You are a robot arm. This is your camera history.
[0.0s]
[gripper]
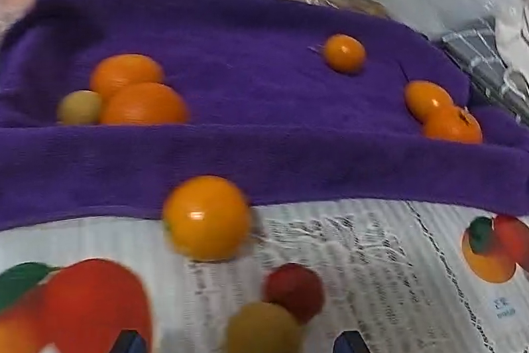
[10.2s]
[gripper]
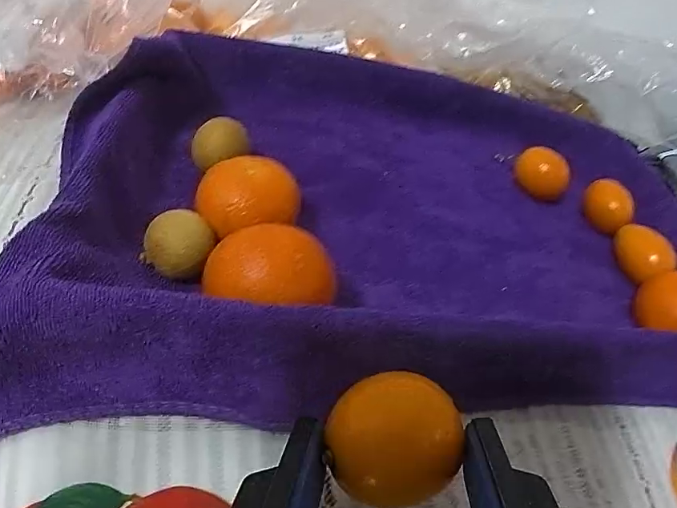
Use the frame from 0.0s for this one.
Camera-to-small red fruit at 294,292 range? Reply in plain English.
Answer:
I'd say 14.4 cm.
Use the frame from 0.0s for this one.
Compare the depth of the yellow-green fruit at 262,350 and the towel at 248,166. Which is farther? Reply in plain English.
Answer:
It would be the towel.
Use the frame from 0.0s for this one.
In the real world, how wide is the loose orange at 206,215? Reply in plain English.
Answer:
3.5 cm wide.
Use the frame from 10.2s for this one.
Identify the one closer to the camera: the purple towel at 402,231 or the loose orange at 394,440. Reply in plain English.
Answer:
The nearer one is the loose orange.
